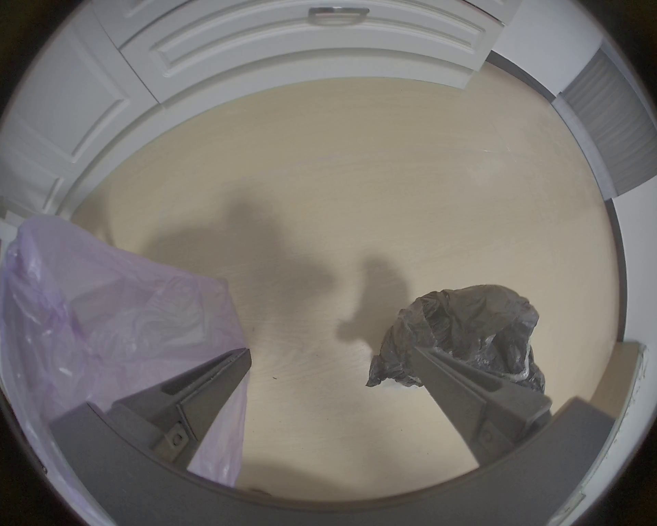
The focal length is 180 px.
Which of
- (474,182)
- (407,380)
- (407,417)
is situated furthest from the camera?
(474,182)

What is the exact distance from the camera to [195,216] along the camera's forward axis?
0.244m

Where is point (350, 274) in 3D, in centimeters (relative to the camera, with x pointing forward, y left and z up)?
(22.9, -2.9, -1.4)

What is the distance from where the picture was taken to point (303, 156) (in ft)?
0.843

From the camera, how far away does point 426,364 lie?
0.248 feet

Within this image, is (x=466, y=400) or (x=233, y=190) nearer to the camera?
(x=466, y=400)

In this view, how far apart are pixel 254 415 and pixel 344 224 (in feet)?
1.005

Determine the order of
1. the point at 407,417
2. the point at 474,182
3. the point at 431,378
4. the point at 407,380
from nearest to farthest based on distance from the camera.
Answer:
the point at 431,378, the point at 407,380, the point at 407,417, the point at 474,182

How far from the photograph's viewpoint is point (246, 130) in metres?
0.270

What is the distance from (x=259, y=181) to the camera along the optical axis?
0.251 m

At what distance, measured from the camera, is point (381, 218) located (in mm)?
240

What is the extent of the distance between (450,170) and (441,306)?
275 mm

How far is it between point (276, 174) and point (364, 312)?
239 millimetres

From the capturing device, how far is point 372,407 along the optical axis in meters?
0.201

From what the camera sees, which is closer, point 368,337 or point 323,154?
point 368,337

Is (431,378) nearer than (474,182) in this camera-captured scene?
Yes

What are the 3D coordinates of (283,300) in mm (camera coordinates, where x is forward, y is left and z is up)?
(225, 59, -48)

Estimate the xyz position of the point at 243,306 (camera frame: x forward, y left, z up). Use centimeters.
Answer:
(22.4, 11.6, -5.9)

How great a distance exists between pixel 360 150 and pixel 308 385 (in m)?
0.359

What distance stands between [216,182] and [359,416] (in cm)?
42.5

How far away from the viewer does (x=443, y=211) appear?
0.243m

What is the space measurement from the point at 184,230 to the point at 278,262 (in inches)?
7.09

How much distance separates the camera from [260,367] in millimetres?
212
